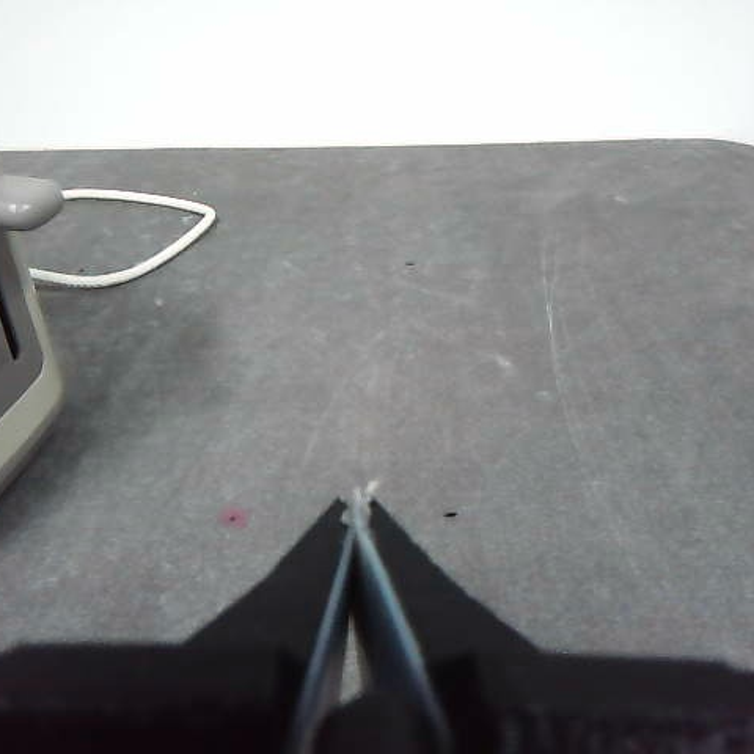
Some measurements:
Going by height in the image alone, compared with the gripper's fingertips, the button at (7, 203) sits higher.
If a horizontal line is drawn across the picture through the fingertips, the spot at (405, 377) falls above it.
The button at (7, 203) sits 7.3 in from the gripper's fingertips.
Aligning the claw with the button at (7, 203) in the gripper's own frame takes 4.8 in left and 1.5 in up.
